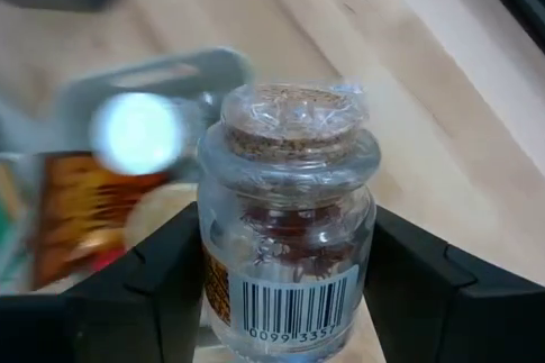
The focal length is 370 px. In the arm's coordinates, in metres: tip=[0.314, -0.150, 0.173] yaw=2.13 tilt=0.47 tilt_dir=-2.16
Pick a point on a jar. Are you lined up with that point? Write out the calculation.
Jar: pixel (289, 151)
Where the gripper would land: (285, 220)
Error right in the image ~ 0.005 m
Error up in the image ~ 0.017 m
Image right, in the arm's axes = (cos(yaw), sin(yaw)) = (cos(2.13), sin(2.13)) = (-0.531, 0.848)
Image up, in the arm's axes = (-sin(yaw), cos(yaw)) = (-0.848, -0.531)
Move = error right * image right + error up * image up = 0.005 * (-0.531, 0.848) + 0.017 * (-0.848, -0.531) = (-0.017, -0.005) m
New position = tip + move = (0.314, -0.150) + (-0.017, -0.005) = (0.297, -0.155) m
Length of the move = sqrt((-0.017)**2 + (-0.005)**2) = 0.018 m
Lined up (within 0.02 m)? 0.018 < 0.02, so yes
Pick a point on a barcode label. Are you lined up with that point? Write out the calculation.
Barcode label: pixel (296, 312)
Where the gripper would land: (285, 220)
Error right in the image ~ 0.006 m
Error up in the image ~ -0.015 m
Image right, in the arm's axes = (cos(yaw), sin(yaw)) = (cos(2.13), sin(2.13)) = (-0.531, 0.848)
Image up, in the arm's axes = (-sin(yaw), cos(yaw)) = (-0.848, -0.531)
Move = error right * image right + error up * image up = 0.006 * (-0.531, 0.848) + (-0.015) * (-0.848, -0.531) = (0.010, 0.013) m
New position = tip + move = (0.314, -0.150) + (0.010, 0.013) = (0.324, -0.137) m
Length of the move = sqrt(0.010**2 + 0.013**2) = 0.016 m
Lined up (within 0.02 m)? 0.016 < 0.02, so yes
